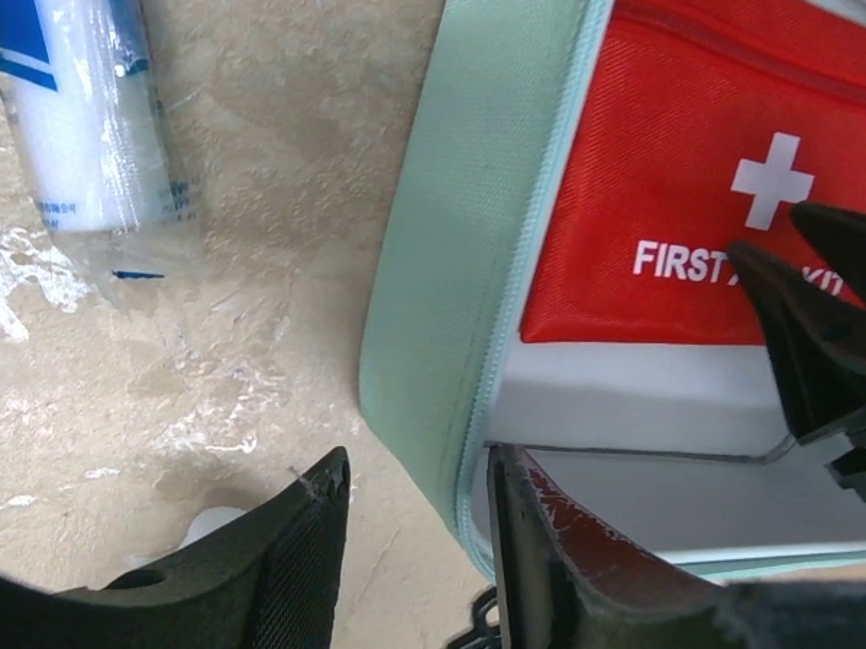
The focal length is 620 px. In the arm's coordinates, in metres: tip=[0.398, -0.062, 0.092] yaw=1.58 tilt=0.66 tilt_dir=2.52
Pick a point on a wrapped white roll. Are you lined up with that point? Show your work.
Wrapped white roll: at (87, 116)
Going straight down, the gripper lands at: (411, 436)
Gap right in the picture ~ -0.063 m
Gap up in the picture ~ 0.077 m
Picture right, in the arm's axes = (cos(yaw), sin(yaw)) = (cos(1.58), sin(1.58)) = (-0.009, 1.000)
Picture up, in the arm's axes = (-sin(yaw), cos(yaw)) = (-1.000, -0.009)
Move = gap right * picture right + gap up * picture up = -0.063 * (-0.009, 1.000) + 0.077 * (-1.000, -0.009) = (-0.076, -0.064) m
Target = tip + move = (0.398, -0.062) + (-0.076, -0.064) = (0.322, -0.126) m
Length of the move = sqrt((-0.076)**2 + (-0.064)**2) = 0.099 m
Lined up (within 0.02 m)? 0.099 >= 0.02, so no
